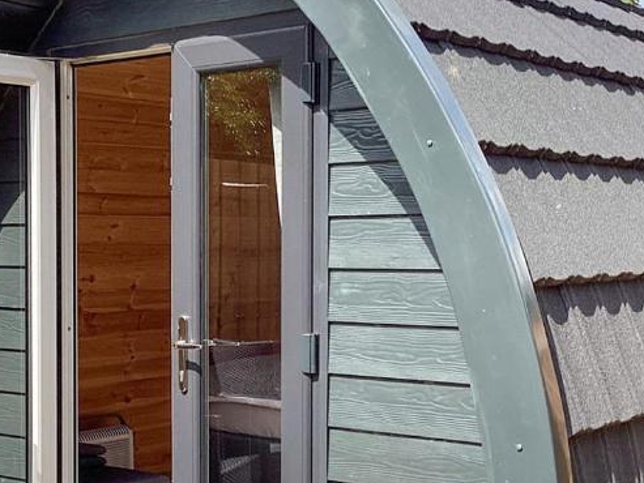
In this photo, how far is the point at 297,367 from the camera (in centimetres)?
362

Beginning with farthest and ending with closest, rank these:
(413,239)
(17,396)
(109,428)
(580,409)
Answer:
(109,428)
(17,396)
(413,239)
(580,409)

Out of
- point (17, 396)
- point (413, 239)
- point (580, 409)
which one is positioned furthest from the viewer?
point (17, 396)

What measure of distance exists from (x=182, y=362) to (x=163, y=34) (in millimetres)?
1098

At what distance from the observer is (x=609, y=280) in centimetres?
296

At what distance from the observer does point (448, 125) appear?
8.85 ft

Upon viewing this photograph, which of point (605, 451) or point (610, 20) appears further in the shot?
point (610, 20)

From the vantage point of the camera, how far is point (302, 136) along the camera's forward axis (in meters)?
3.63

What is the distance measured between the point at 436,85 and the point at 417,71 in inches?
2.2

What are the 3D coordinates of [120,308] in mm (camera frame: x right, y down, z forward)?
(-946, 316, 5609)

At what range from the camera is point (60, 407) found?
428cm

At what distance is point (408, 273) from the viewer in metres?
3.44

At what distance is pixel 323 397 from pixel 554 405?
3.77ft

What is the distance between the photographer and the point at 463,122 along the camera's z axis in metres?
2.72

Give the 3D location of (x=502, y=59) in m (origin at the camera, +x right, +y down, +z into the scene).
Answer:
(0.47, -0.47, 3.16)

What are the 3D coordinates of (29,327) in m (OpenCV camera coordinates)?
(-1.03, 0.30, 4.21)

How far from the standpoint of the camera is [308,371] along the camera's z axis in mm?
3585

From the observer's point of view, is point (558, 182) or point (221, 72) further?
point (221, 72)

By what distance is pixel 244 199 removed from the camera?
3821mm

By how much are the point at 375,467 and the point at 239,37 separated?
1.41m

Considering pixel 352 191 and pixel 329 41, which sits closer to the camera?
pixel 329 41

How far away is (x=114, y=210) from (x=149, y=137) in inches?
15.4

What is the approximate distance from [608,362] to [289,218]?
1.17 m
